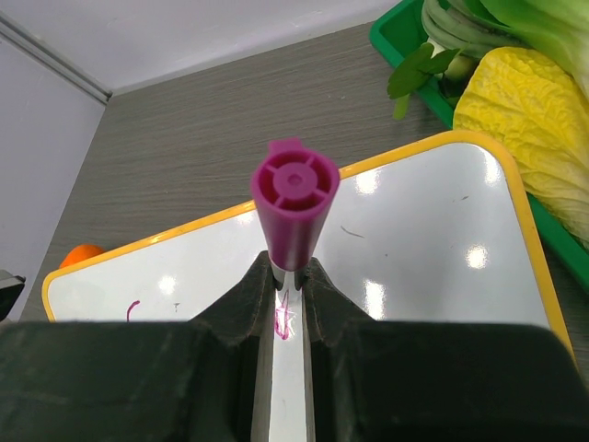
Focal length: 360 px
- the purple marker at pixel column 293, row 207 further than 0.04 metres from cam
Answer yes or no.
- Yes
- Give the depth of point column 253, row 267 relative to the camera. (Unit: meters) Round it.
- Approx. 0.12 metres
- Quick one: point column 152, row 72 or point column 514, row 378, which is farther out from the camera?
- Point column 152, row 72
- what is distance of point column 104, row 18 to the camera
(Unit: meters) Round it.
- Approx. 0.59 metres
